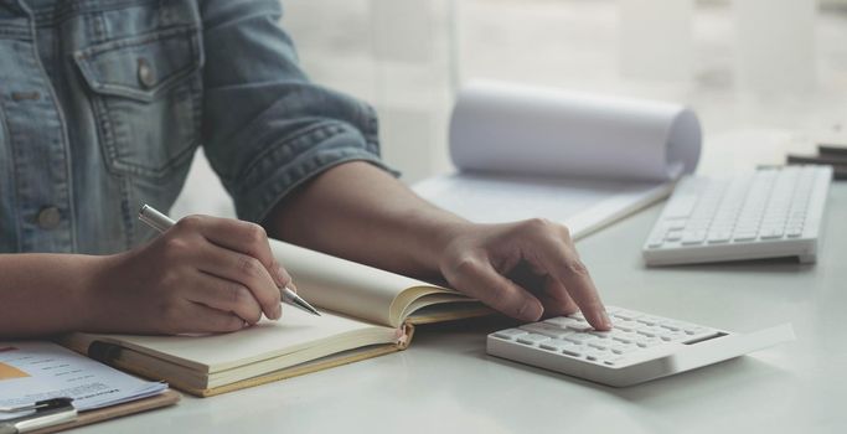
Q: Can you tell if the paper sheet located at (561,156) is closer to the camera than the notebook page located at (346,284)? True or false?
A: false
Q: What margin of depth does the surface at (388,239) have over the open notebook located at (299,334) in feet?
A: 0.6 feet
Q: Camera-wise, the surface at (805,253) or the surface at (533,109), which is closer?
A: the surface at (805,253)
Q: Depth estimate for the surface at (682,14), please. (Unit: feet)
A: 7.1 feet
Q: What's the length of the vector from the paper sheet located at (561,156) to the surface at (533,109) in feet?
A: 0.2 feet
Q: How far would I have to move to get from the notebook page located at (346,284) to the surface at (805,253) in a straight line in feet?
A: 1.2 feet
